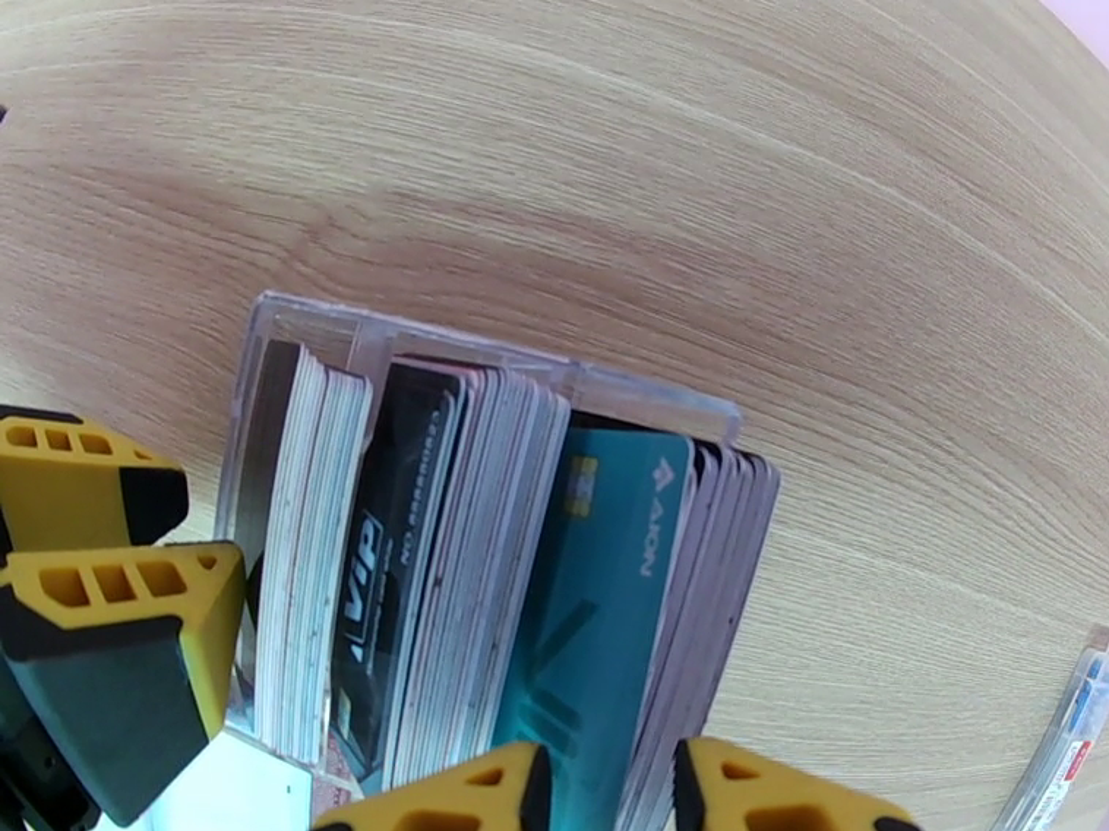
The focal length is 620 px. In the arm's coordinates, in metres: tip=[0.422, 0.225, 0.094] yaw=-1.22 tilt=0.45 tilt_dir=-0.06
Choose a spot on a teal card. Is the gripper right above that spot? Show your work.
Teal card: at (602, 587)
Where the gripper would land: (614, 754)
Gap right in the picture ≈ 0.000 m
Gap up in the picture ≈ 0.028 m
Picture right, in the arm's axes = (cos(yaw), sin(yaw)) = (cos(-1.22), sin(-1.22)) = (0.344, -0.939)
Picture up, in the arm's axes = (-sin(yaw), cos(yaw)) = (0.939, 0.344)
Move = gap right × picture right + gap up × picture up = 0.000 × (0.344, -0.939) + 0.028 × (0.939, 0.344) = (0.026, 0.010) m
Target = tip + move = (0.422, 0.225) + (0.026, 0.010) = (0.448, 0.235) m
Length of the move = √(0.026² + 0.010²) = 0.028 m
Lined up (within 0.02 m)? 0.028 ≥ 0.02, so no
